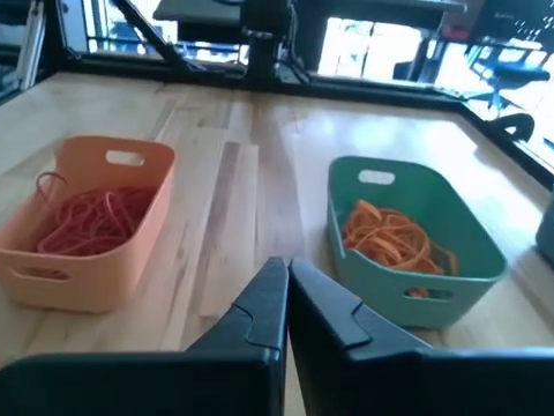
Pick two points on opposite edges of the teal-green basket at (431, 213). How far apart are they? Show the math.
Physical span ≈ 15.7 cm
Opposite edges: (330, 168), (469, 308)
Span in pixels = √((469 - 330)² + (308 - 168)²) = 197 px
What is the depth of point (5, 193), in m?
0.347
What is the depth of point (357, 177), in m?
0.351
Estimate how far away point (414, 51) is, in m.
2.712
